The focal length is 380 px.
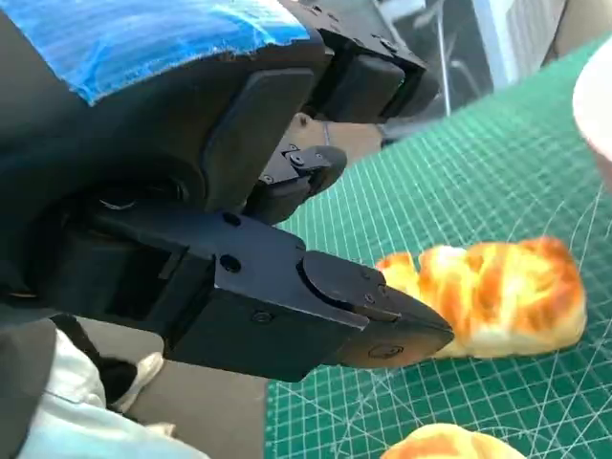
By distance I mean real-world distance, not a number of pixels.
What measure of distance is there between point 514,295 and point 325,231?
0.20 metres

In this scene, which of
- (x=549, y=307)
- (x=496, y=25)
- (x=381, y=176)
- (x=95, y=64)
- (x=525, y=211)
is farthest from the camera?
(x=496, y=25)

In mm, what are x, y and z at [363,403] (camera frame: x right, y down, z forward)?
(35, 101, 221)

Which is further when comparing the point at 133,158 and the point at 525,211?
the point at 525,211

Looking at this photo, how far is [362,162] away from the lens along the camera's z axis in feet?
1.42

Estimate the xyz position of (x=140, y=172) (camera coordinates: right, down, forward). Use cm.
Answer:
(-2.7, -1.0, 6.1)

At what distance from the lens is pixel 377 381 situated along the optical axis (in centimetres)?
22.6

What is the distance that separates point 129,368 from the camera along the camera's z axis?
4.833 ft

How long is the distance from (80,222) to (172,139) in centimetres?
1.9

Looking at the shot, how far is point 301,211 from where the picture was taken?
1.383 feet

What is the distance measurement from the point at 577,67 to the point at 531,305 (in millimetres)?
289

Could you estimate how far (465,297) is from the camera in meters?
0.20

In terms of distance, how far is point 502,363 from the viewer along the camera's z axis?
19.7 centimetres

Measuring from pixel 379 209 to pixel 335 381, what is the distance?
166 millimetres

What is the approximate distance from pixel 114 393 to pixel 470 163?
4.943 feet

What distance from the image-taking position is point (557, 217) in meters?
0.24

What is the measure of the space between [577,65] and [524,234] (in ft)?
0.71

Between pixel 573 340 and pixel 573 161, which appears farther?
pixel 573 161

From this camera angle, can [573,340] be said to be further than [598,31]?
No

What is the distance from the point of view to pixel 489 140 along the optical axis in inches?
13.28

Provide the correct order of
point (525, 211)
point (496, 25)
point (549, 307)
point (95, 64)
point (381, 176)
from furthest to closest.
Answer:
point (496, 25)
point (381, 176)
point (525, 211)
point (549, 307)
point (95, 64)

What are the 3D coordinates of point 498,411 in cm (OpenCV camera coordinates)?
(9.5, 8.8, 18.2)

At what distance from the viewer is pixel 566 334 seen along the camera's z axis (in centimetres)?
17.9
